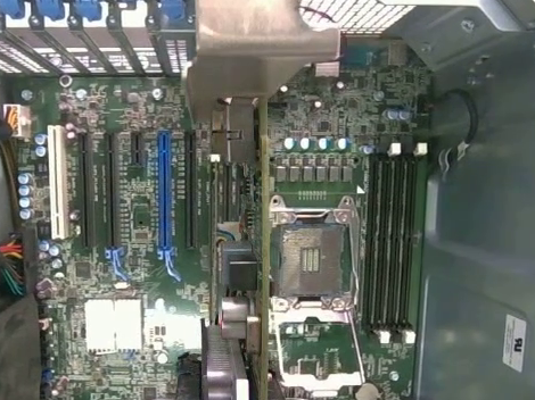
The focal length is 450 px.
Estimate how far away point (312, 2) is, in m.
0.221
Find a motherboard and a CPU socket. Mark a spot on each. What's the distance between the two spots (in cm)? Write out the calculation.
Motherboard: pixel (125, 333), depth ≈ 35.9 cm
CPU socket: pixel (309, 257), depth ≈ 35.7 cm
Gap in the image plane ≈ 15.9 cm
Depth gap = 35.9 - 35.7 = 0.2 cm
Distance = √(gap in the image plane² + depth gap²) = √(15.9² + 0.2²) = 15.9 cm
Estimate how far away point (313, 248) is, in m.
0.356
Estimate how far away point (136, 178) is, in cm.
35.0
